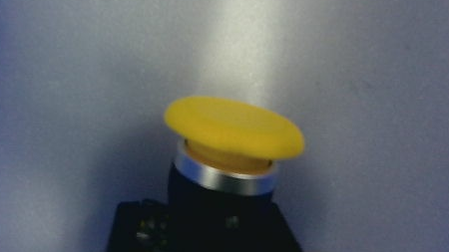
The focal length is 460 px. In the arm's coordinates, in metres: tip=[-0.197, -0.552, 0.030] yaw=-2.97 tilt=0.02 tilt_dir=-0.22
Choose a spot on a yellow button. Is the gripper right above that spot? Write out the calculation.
Yellow button: at (232, 128)
Spot straight below the gripper: (196, 231)
Error right in the image ≈ 0.010 m
Error up in the image ≈ 0.040 m
Image right, in the arm's axes = (cos(yaw), sin(yaw)) = (cos(-2.97), sin(-2.97)) = (-0.985, -0.171)
Image up, in the arm's axes = (-sin(yaw), cos(yaw)) = (0.171, -0.985)
Move = error right · image right + error up · image up = 0.010 · (-0.985, -0.171) + 0.040 · (0.171, -0.985) = (-0.003, -0.041) m
New position = tip + move = (-0.197, -0.552) + (-0.003, -0.041) = (-0.200, -0.593) m
Length of the move = √((-0.003)² + (-0.041)²) = 0.041 m
Lined up (within 0.02 m)? 0.041 ≥ 0.02, so no
